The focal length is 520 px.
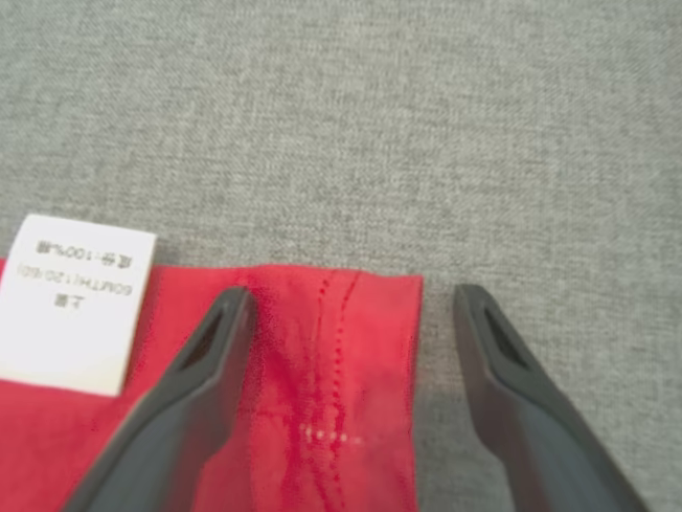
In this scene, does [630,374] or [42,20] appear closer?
[630,374]

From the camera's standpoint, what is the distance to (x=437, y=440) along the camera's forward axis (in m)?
0.10

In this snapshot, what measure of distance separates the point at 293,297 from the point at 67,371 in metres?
0.04

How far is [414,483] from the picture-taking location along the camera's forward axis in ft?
0.30

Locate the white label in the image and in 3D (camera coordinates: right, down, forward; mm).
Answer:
(65,303), at (-51, 9, 95)

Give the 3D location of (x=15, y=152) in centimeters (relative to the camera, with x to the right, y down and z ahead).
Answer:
(-7.7, -2.4, 11.9)

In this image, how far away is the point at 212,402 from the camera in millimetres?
80

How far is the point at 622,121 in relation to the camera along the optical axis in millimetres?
113

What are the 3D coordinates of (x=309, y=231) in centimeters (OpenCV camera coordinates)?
(-0.7, -0.5, 10.9)

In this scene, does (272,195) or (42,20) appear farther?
(42,20)

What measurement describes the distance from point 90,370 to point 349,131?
0.237 ft

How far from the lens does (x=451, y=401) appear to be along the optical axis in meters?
0.10

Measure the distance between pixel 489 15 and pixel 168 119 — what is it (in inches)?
3.15

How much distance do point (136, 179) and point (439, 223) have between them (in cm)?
6.7

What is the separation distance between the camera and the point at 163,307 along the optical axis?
10.4 cm

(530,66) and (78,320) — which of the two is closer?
(78,320)

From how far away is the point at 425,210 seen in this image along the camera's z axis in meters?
0.11

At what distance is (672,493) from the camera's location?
0.297ft
